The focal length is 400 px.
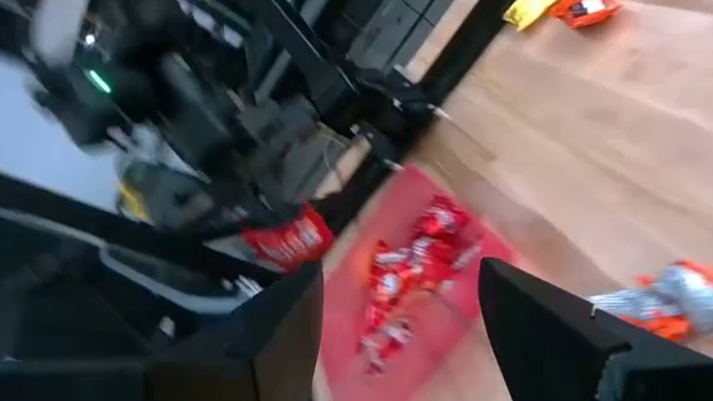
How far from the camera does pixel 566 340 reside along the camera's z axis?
2.59 inches

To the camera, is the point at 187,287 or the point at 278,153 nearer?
the point at 278,153

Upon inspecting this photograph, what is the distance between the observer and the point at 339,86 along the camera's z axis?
0.569 m

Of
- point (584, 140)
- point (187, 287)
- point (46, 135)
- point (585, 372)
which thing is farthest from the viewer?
point (46, 135)

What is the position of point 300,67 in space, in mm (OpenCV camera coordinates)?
(-80, -192, 589)

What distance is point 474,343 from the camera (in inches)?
15.89

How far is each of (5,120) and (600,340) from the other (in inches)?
141.61

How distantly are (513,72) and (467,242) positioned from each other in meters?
0.237

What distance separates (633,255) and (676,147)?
0.098m

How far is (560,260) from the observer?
0.365m

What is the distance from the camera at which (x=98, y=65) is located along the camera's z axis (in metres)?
0.339

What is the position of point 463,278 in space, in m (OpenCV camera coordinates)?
(0.100, 0.072, 0.372)

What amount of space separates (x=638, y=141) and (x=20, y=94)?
3.723m

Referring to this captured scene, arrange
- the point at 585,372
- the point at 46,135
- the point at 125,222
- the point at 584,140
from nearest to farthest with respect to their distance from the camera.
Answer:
the point at 585,372 → the point at 584,140 → the point at 125,222 → the point at 46,135

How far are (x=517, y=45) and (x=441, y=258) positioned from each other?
310 millimetres

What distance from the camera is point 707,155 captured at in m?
0.303

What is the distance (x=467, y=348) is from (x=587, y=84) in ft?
1.000

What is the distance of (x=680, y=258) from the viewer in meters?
0.289

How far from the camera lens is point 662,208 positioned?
0.312m

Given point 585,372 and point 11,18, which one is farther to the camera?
point 11,18

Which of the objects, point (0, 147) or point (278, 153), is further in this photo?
point (0, 147)

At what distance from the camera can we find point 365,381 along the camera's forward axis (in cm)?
39.4

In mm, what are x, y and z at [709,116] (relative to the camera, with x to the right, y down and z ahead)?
(283, -67, 312)
